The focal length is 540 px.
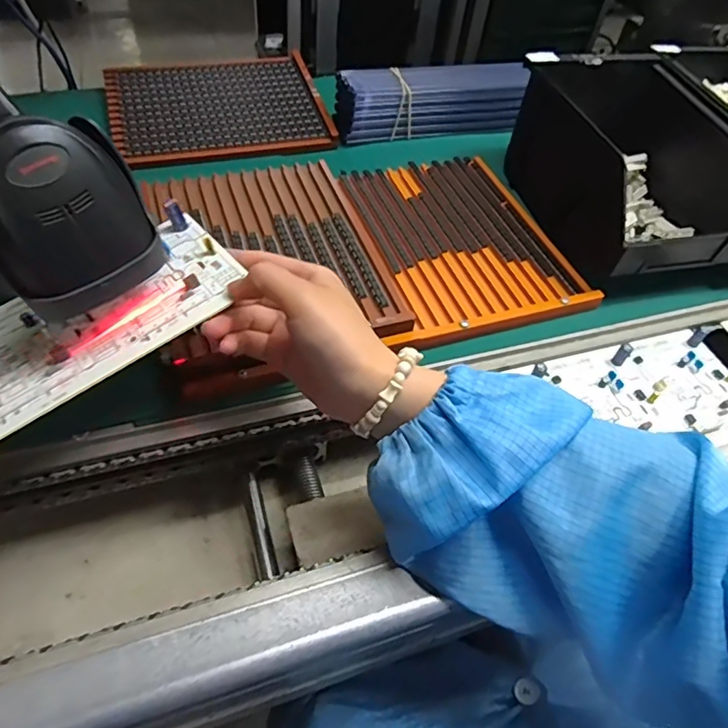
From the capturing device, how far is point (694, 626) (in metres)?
0.271

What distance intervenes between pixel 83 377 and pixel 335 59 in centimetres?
100.4

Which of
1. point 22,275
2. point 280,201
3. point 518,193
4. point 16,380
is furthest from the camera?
point 518,193

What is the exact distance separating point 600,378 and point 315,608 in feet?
0.986

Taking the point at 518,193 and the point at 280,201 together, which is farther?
the point at 518,193

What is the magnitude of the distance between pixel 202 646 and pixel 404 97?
0.561 m

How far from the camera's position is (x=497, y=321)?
0.460 meters

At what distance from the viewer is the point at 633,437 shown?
12.50 inches

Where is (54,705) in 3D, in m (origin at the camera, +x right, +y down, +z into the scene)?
(-0.160, 0.176, 0.277)

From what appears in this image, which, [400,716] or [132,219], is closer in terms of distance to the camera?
[132,219]

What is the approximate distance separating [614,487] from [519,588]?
82 mm

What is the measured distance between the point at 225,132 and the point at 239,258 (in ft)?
1.052

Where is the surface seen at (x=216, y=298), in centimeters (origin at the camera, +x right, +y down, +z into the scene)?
(-9.0, -4.0, 32.6)

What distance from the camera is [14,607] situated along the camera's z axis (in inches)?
15.74

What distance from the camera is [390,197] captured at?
554 mm

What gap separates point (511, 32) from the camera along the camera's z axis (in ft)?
3.740

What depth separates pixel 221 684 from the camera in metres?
0.288

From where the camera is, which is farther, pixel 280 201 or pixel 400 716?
pixel 280 201

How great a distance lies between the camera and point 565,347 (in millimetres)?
472

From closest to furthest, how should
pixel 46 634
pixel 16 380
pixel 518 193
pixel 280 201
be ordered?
1. pixel 16 380
2. pixel 46 634
3. pixel 280 201
4. pixel 518 193

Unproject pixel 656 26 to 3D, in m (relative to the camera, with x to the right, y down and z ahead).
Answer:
(0.641, -0.741, 1.177)

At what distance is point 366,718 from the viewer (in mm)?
422

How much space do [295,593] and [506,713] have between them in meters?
0.234
